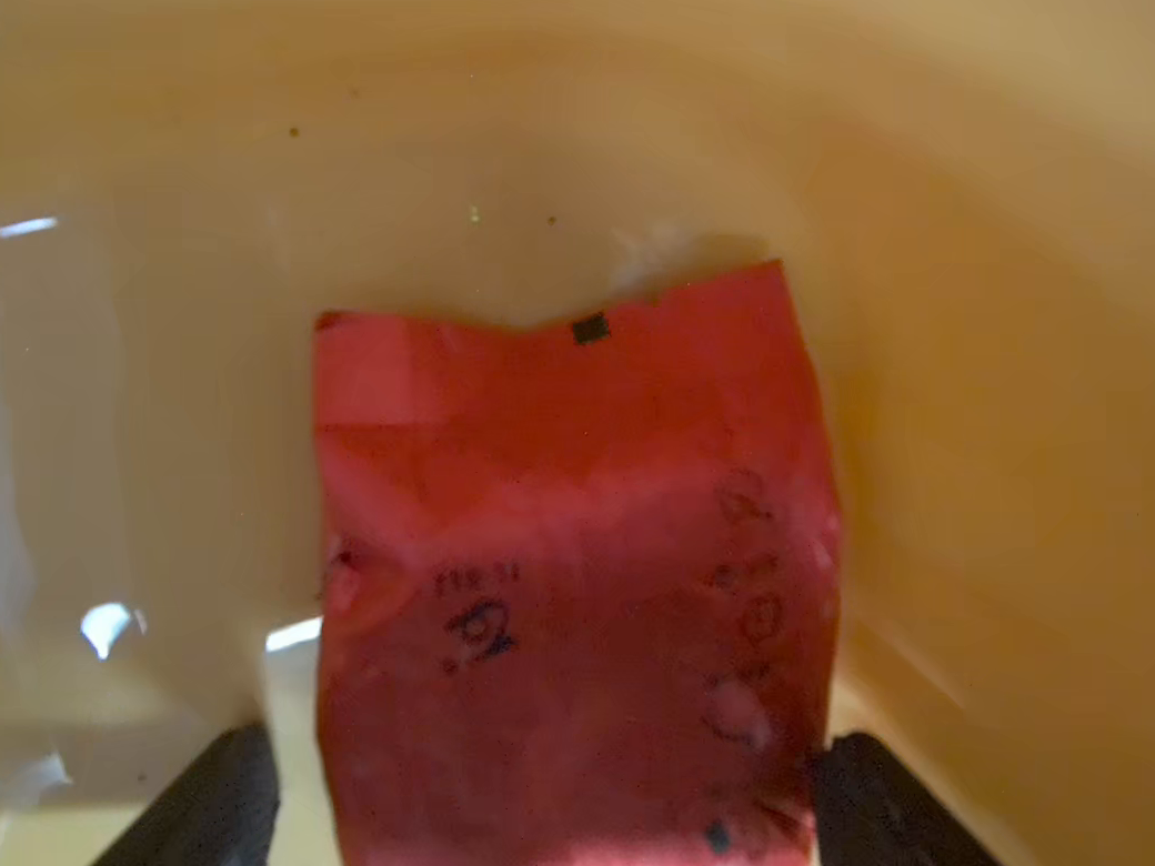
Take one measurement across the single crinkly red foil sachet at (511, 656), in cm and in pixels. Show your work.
Physical span ≈ 5.7 cm
Edge pixels: (319, 679), (838, 619)
Apparent span = sqrt((838 - 319)^2 + (679 - 619)^2) = 522 px
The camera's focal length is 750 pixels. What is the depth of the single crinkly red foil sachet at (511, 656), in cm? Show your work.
Depth = focal length * physical span / apparent span = 750 * 5.7 / 522 = 8.2 cm
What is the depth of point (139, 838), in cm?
7.2
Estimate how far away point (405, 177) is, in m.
0.078
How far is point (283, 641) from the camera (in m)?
0.091
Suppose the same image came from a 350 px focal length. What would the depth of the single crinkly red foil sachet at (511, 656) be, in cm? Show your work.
Depth = focal length * physical span / apparent span = 350 * 5.7 / 522 = 3.8 cm
